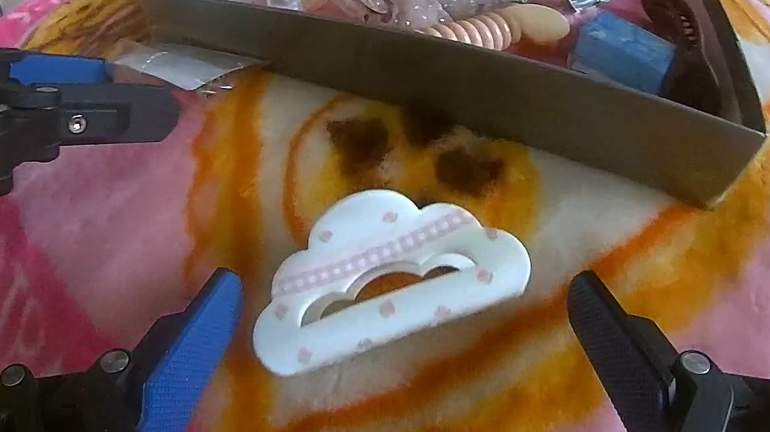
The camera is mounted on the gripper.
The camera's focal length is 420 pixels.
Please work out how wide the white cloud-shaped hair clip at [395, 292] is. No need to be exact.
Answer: roughly 4 cm
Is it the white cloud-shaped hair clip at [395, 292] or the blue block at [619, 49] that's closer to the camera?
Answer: the white cloud-shaped hair clip
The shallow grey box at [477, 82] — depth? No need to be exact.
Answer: roughly 14 cm
